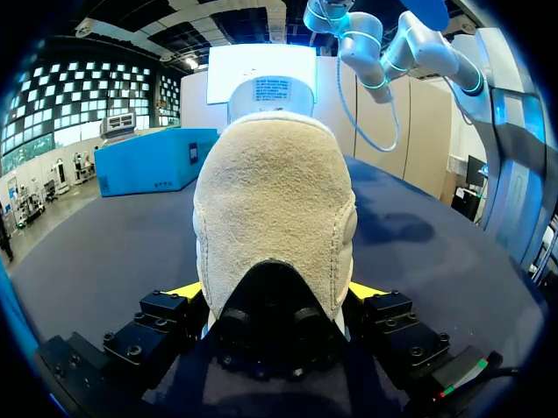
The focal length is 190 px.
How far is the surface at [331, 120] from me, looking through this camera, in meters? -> 1.959 meters.
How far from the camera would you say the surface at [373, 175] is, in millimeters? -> 533 millimeters.
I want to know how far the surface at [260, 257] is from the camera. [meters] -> 0.067 meters.
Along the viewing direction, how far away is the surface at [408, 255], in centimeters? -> 17.1 centimeters.
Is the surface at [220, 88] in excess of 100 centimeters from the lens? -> Yep.
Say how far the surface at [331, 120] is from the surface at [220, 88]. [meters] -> 1.287 meters.
